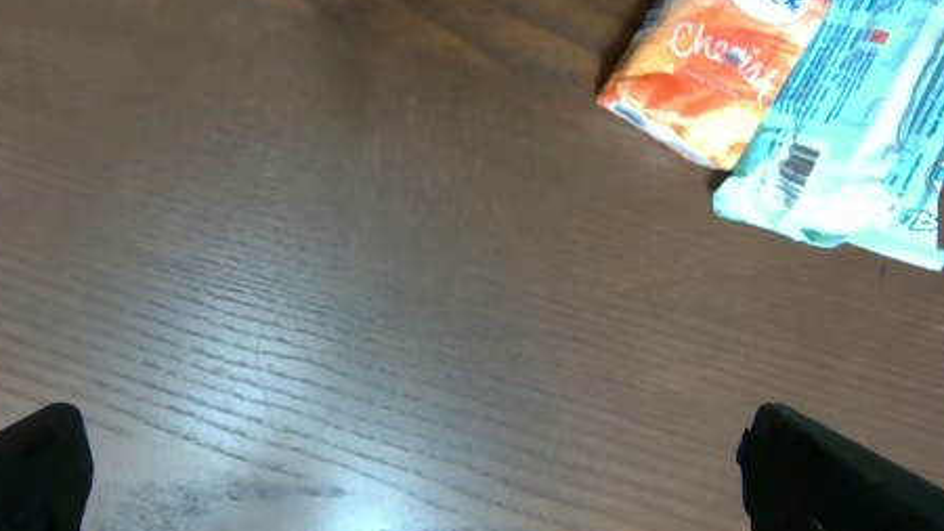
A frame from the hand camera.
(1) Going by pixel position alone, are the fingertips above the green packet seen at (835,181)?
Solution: No
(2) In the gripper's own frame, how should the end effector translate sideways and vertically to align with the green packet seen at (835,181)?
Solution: Right 0.157 m; down 0.030 m
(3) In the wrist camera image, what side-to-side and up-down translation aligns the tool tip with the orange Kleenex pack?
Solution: Right 0.117 m; up 0.027 m
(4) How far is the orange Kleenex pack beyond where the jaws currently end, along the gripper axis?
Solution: 0.175 m
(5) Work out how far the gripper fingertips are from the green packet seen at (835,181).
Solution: 0.224 m
